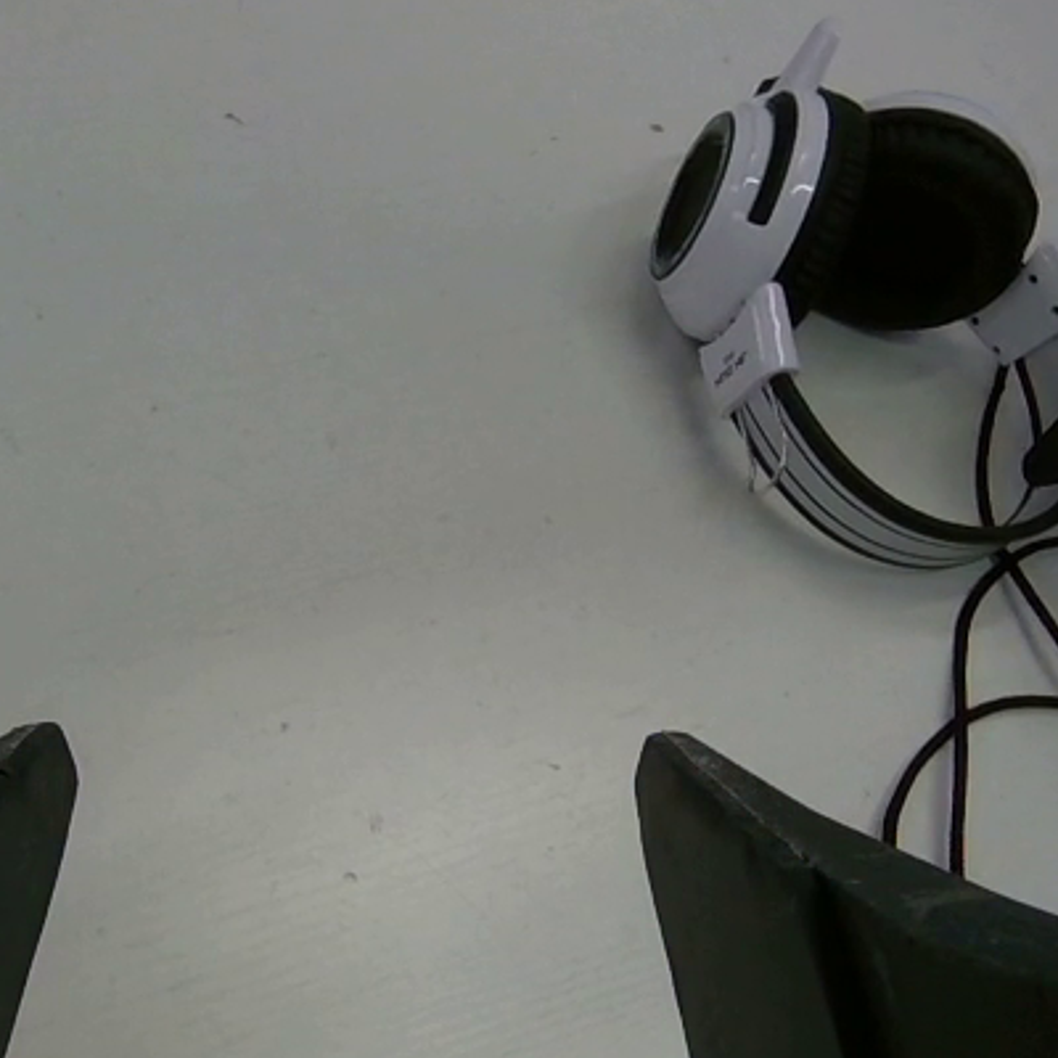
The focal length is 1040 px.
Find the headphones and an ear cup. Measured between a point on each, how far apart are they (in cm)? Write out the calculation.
Headphones: at (879, 215), depth ≈ 41.1 cm
Ear cup: at (945, 223), depth ≈ 40.3 cm
Difference in the image plane ≈ 2.3 cm
Depth difference = 41.1 − 40.3 = 0.8 cm
Total distance = √(difference in the image plane² + depth difference²) = √(2.3² + 0.8²) = 2.4 cm
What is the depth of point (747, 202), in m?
0.38
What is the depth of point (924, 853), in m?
0.37
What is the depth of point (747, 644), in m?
0.39
